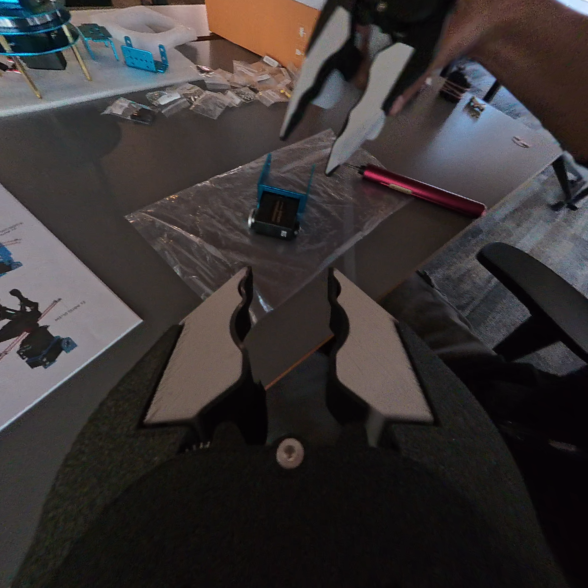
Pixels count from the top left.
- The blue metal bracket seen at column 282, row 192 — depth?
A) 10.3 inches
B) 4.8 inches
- A) 10.3 inches
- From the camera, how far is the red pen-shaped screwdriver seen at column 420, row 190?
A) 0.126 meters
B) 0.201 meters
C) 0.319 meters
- C) 0.319 meters
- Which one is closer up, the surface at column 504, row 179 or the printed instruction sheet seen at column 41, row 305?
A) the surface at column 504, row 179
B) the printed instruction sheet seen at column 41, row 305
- B) the printed instruction sheet seen at column 41, row 305
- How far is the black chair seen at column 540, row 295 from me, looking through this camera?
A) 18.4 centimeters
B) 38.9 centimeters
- B) 38.9 centimeters
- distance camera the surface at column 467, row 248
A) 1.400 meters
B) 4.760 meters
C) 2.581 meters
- A) 1.400 meters
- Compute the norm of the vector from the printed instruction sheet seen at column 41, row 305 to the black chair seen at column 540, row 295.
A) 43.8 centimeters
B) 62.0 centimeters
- B) 62.0 centimeters
